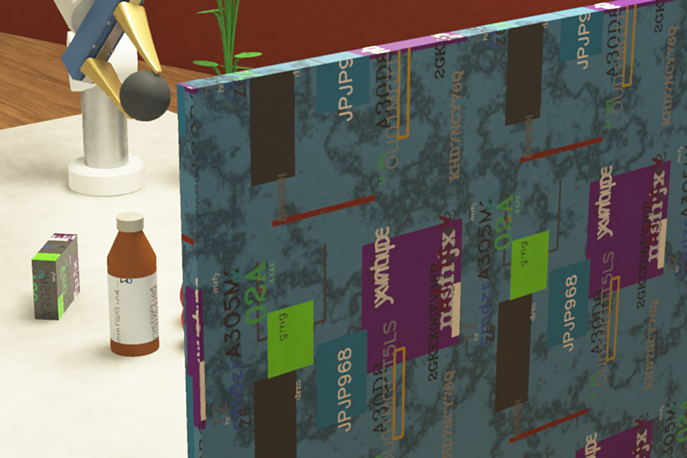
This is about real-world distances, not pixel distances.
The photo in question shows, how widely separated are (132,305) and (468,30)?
2.007ft

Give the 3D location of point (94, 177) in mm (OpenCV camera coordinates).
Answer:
(-344, -72, 2396)

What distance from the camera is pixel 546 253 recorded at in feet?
4.993

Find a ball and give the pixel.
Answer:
(144,96)

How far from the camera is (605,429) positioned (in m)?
1.642

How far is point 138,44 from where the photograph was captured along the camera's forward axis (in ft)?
6.262

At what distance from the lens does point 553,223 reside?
1.518 meters

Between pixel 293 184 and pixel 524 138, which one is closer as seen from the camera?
pixel 293 184

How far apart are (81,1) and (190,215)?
2.523 ft

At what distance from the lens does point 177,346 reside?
191.4cm

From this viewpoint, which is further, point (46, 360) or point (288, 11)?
point (288, 11)

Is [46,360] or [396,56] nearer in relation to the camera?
[396,56]

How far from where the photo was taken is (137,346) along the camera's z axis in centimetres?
188.2

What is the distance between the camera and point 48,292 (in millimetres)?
1972

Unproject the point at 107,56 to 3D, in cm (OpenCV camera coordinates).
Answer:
(-27.0, -19.8, 198.1)

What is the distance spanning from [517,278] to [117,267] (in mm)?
525

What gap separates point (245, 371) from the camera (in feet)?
4.369

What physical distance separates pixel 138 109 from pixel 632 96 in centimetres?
59.0
